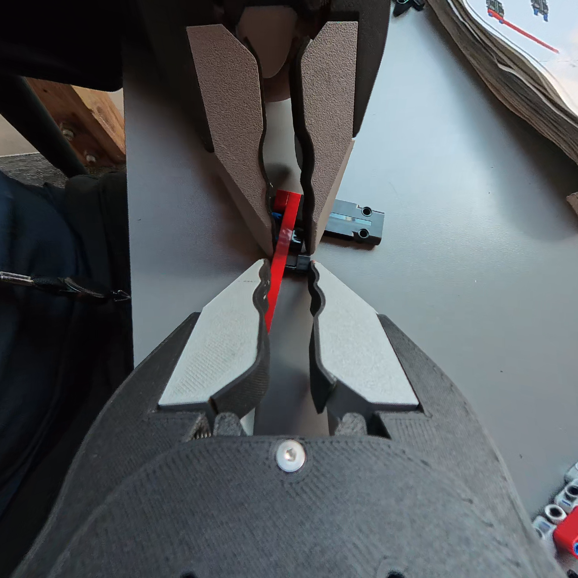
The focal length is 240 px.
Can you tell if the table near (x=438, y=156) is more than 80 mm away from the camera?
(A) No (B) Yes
(B) Yes
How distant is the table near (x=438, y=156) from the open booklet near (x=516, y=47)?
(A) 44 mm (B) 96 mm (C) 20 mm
(B) 96 mm
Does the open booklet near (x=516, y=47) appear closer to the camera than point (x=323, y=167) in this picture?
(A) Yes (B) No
(B) No
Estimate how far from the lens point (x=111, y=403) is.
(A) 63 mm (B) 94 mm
(A) 63 mm
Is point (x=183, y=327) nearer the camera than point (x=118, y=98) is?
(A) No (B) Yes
(B) Yes
